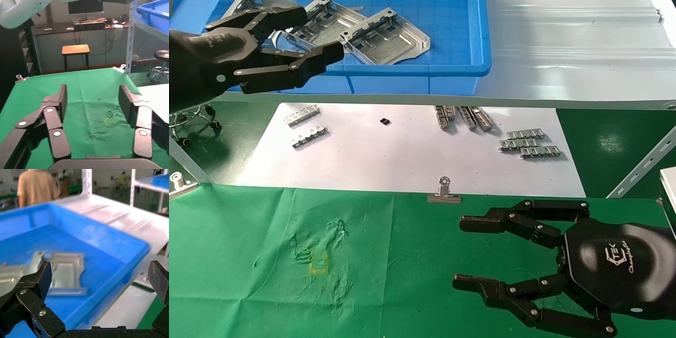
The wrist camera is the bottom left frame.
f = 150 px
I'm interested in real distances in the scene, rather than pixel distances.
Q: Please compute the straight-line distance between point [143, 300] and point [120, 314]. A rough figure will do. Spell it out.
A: fifteen centimetres
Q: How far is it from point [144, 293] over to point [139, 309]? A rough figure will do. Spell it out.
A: eleven centimetres
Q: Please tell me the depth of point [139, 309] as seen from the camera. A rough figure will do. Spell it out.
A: seventy centimetres
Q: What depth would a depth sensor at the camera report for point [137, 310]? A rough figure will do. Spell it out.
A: sixty-nine centimetres
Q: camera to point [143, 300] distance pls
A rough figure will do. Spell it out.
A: seventy-four centimetres
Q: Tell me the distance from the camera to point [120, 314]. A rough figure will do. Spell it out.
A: sixty-eight centimetres
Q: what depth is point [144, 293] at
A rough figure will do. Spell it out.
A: seventy-eight centimetres
